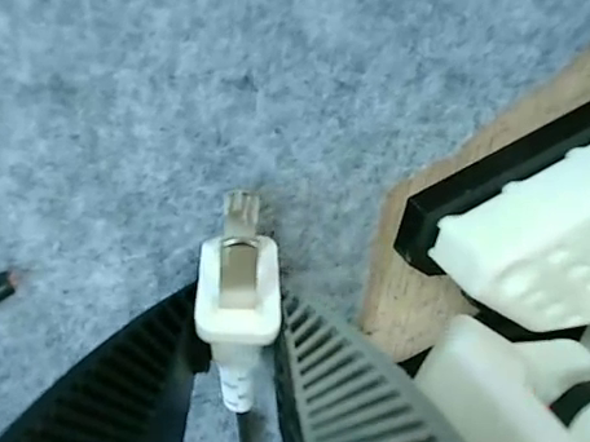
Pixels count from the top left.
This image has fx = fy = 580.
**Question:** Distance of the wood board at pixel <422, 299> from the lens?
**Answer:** 14.1 cm

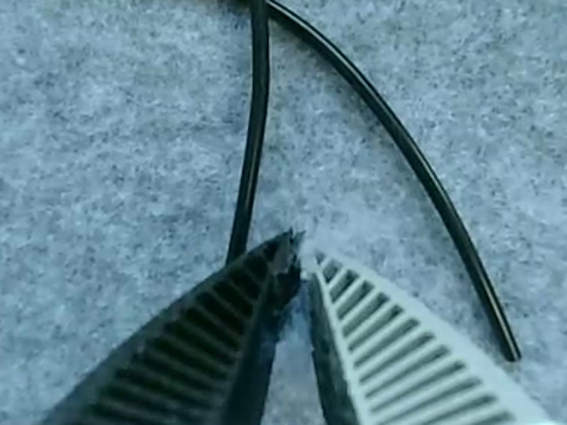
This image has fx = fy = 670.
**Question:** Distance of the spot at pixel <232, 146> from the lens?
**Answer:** 13.3 cm

